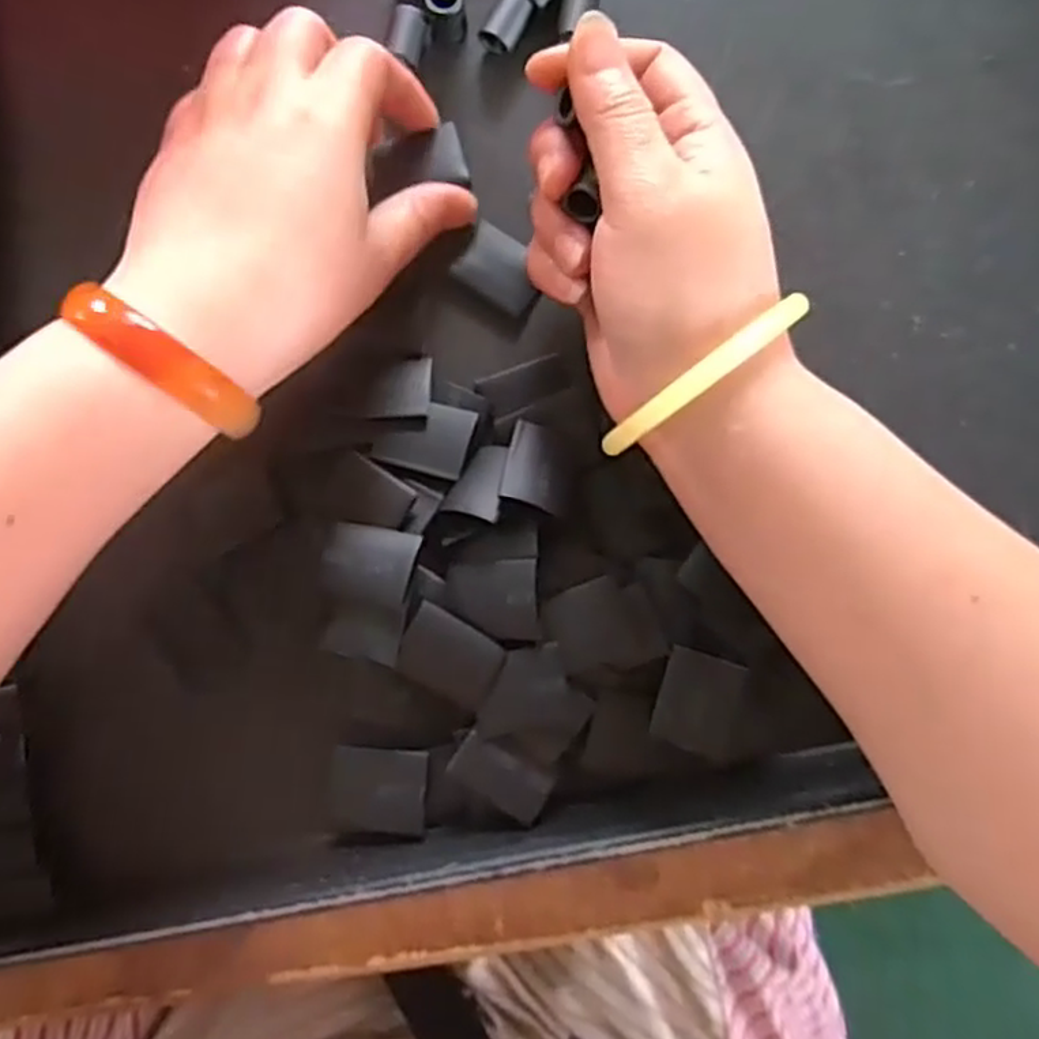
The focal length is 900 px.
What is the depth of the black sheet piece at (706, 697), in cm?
29.5
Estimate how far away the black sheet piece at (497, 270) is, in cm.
32.4
